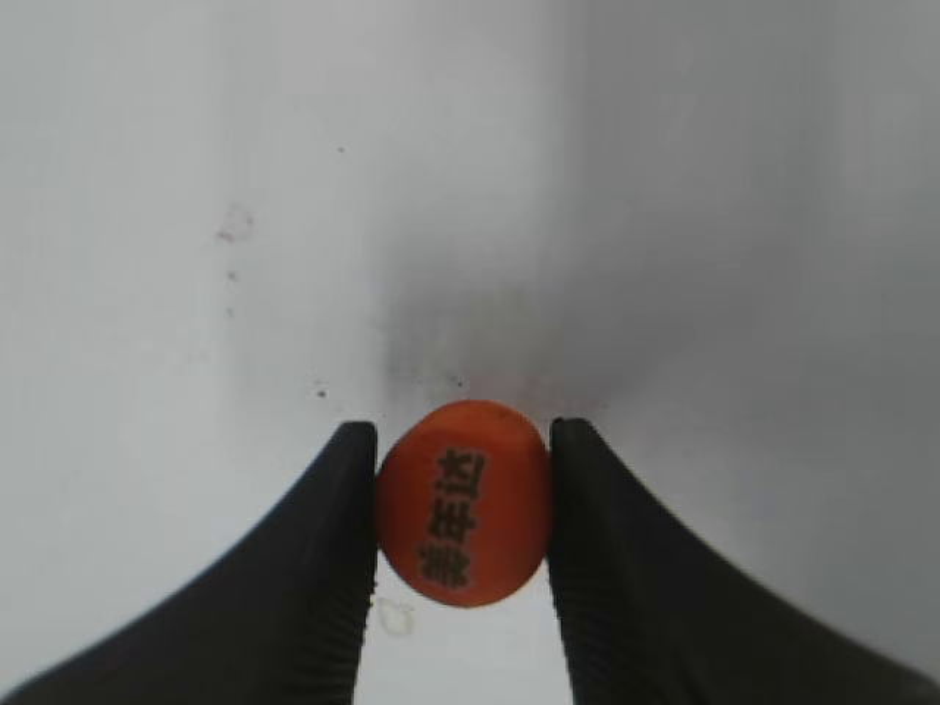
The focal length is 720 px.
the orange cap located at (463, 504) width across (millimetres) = 26
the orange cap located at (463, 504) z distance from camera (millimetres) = 104
